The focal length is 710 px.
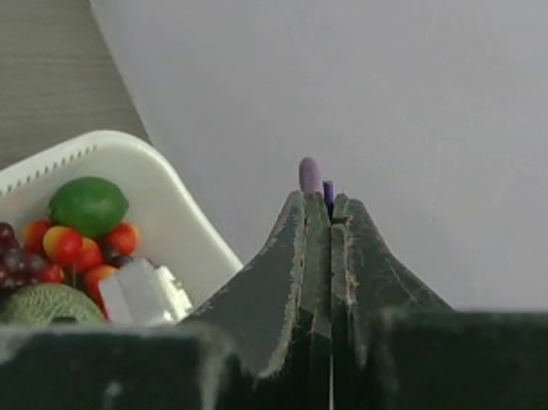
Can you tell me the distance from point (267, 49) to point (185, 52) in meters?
0.150

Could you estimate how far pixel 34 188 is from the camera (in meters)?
0.720

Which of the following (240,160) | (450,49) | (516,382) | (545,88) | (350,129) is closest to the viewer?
(516,382)

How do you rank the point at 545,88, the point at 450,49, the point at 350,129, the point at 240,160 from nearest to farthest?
the point at 545,88, the point at 450,49, the point at 350,129, the point at 240,160

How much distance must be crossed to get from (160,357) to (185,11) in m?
1.056

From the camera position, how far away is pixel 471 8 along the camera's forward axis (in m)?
0.792

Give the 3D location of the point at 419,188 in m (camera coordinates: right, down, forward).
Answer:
(0.182, -0.021, 0.865)

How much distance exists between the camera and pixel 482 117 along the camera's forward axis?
80.5 centimetres

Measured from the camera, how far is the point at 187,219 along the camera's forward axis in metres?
0.834

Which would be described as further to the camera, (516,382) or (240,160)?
(240,160)

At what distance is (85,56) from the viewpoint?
40.57 inches

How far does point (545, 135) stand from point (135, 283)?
588 millimetres

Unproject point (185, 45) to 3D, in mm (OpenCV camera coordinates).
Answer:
(-131, -239, 1049)

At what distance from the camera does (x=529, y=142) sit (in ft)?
2.550

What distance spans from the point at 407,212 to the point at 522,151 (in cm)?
16.6

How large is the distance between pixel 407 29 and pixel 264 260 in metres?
0.785

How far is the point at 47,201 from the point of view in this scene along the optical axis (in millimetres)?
780

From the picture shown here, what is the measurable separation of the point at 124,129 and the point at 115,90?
0.217 ft

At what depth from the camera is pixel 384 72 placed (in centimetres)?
87.0

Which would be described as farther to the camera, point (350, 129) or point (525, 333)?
point (350, 129)

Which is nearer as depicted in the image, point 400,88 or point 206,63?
point 400,88

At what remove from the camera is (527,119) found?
2.541 ft

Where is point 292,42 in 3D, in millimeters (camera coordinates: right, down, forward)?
(26, -222, 942)
